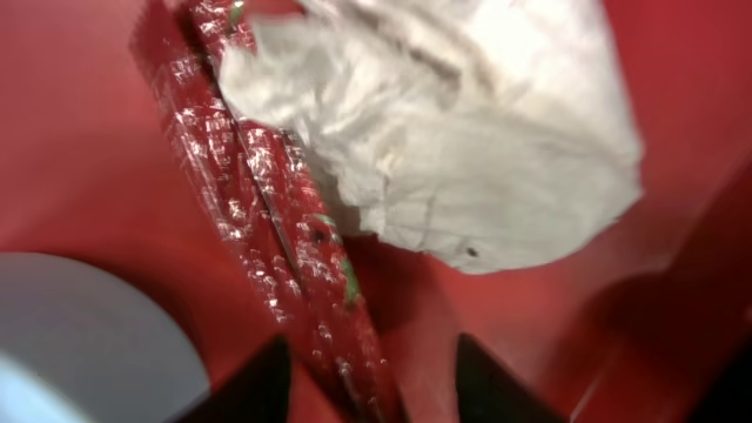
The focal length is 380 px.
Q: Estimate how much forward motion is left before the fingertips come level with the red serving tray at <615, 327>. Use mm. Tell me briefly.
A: 19 millimetres.
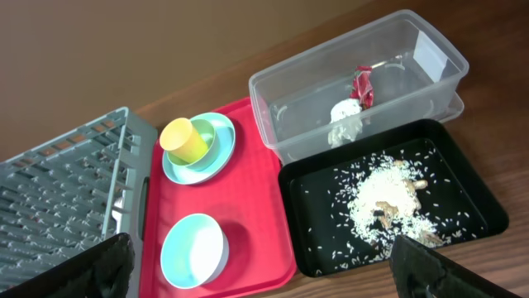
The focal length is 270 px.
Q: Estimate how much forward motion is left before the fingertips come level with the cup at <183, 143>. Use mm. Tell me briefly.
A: 398 millimetres.
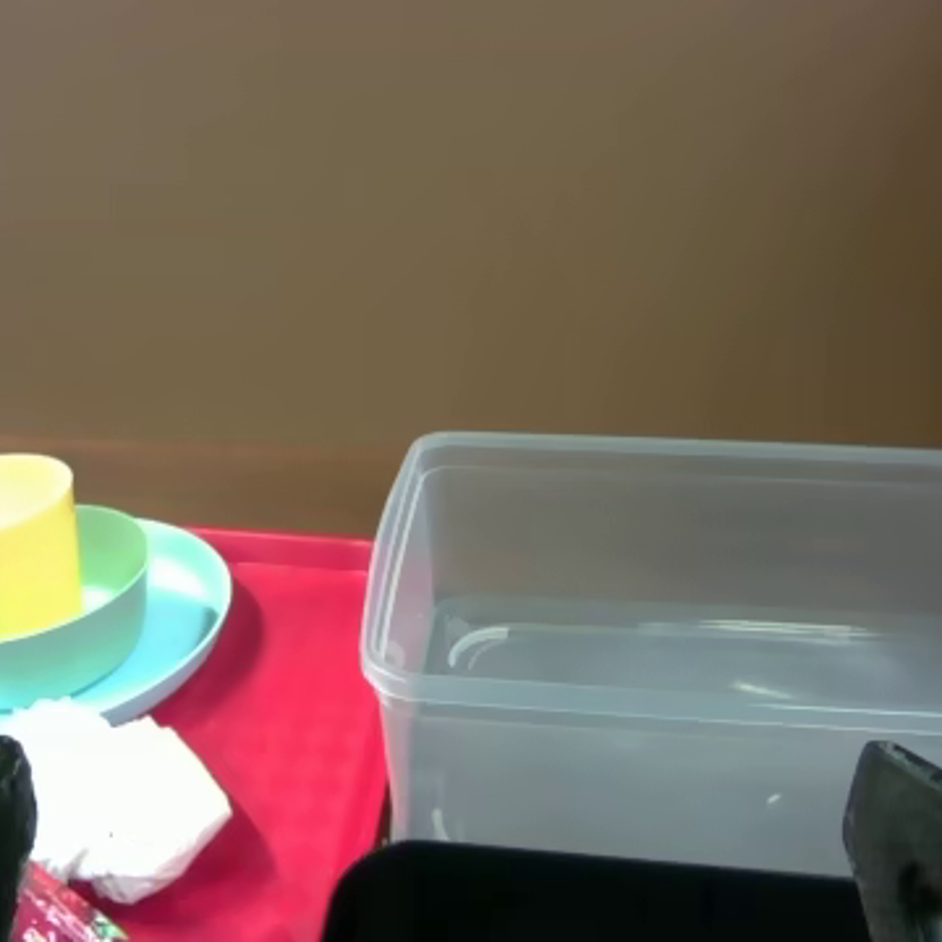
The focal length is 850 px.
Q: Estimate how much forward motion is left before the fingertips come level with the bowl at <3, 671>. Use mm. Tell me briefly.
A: 204 millimetres.
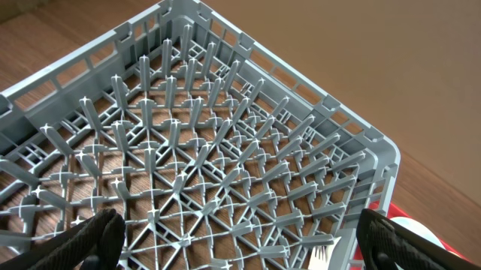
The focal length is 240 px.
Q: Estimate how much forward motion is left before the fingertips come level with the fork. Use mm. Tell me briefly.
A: 192 millimetres.
